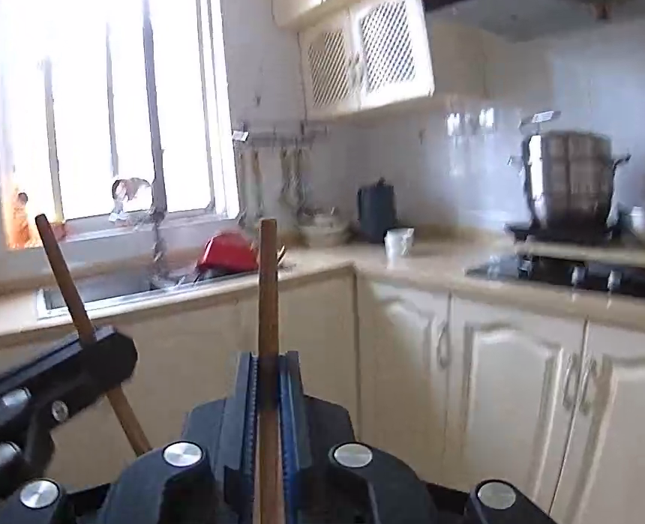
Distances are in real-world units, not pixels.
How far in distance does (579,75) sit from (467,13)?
0.452 meters

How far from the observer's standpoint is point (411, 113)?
69.73 inches

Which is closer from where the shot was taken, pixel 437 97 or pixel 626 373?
pixel 626 373

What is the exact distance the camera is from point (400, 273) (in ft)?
4.244

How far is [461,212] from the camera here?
5.758 ft

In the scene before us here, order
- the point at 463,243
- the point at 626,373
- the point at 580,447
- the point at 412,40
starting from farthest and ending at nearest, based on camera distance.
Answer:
the point at 463,243 > the point at 412,40 > the point at 580,447 > the point at 626,373

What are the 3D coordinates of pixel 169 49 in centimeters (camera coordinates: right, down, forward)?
(-62.7, -90.0, 172.4)

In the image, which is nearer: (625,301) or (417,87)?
(625,301)

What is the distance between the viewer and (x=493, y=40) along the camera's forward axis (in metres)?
1.480

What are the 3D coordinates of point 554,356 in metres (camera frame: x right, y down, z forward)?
(0.521, 0.209, 0.925)

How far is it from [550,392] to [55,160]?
1706 millimetres

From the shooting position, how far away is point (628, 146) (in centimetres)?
115.9

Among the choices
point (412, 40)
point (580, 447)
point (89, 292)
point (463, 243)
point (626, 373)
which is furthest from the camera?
point (463, 243)

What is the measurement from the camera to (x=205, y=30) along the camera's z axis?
1.774 metres

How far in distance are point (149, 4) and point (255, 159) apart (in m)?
0.818

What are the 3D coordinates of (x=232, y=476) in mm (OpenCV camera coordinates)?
(-15, 39, 76)

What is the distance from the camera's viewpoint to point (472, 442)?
1.136 meters

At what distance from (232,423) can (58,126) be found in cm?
175.3

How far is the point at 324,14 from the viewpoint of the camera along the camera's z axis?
1.743 meters

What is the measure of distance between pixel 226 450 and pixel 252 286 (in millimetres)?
1190

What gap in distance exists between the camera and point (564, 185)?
106.4cm

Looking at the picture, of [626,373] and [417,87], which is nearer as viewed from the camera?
[626,373]

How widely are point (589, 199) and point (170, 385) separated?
119.4 cm
